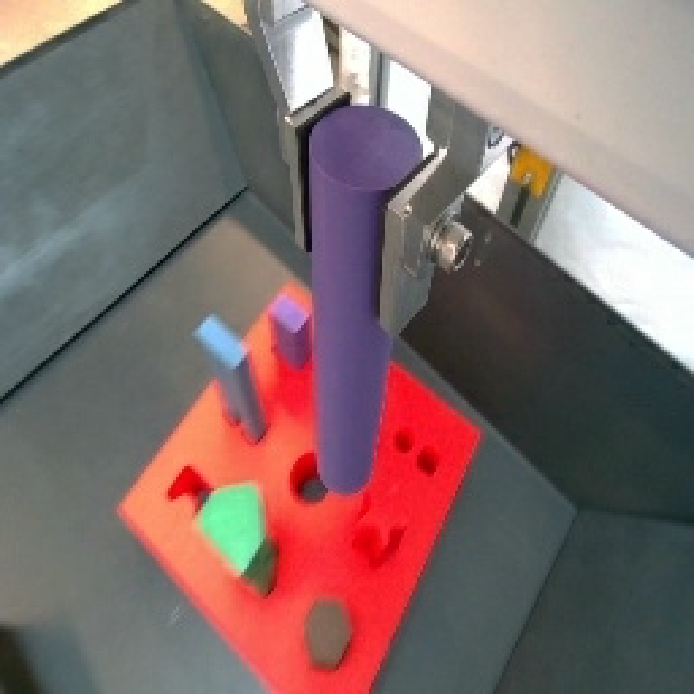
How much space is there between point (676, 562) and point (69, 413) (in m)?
0.569

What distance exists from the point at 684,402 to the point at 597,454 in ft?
0.270

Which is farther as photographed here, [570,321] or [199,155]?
[199,155]

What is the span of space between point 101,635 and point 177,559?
9.8 centimetres

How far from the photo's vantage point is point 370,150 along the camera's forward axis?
0.411ft

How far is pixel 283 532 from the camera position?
35.3 cm

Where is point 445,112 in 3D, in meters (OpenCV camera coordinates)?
(0.029, -0.047, 0.113)

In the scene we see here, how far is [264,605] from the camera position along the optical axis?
1.079 feet

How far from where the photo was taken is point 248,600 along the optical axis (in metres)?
0.330

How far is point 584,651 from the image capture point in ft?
1.068

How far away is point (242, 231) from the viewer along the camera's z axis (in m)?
0.556

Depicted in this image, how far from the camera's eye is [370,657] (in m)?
0.316

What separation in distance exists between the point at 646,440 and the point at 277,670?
1.056 feet

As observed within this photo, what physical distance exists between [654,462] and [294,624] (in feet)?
1.008

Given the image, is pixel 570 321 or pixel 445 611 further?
pixel 445 611

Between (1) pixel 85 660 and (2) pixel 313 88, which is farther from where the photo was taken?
(1) pixel 85 660

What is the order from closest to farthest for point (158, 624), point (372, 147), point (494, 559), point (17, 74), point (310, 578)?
point (372, 147), point (310, 578), point (158, 624), point (494, 559), point (17, 74)

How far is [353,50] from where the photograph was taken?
1.441 feet

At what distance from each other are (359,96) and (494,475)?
0.330 meters

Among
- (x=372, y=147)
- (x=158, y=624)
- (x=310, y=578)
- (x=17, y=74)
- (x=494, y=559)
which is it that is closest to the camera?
(x=372, y=147)

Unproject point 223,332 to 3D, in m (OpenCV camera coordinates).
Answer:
(-0.085, -0.008, 0.311)

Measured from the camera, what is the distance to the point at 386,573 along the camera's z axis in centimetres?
34.0

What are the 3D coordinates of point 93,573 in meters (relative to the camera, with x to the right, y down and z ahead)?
(-0.225, 0.156, 0.384)
